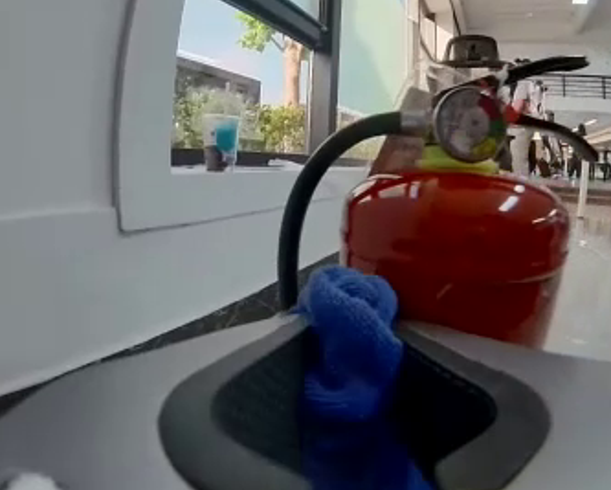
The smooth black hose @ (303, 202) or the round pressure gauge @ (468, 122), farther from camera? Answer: The smooth black hose, by depth.
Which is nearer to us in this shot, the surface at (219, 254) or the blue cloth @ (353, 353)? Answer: Looks like the blue cloth @ (353, 353).
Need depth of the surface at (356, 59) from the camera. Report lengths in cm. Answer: The surface at (356, 59) sits about 151.3 centimetres away.
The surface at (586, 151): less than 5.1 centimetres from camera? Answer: no
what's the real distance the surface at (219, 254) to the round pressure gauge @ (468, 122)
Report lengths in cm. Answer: Straight line: 55.8 centimetres.
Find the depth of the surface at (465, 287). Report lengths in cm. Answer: Estimated at 10.4 centimetres.
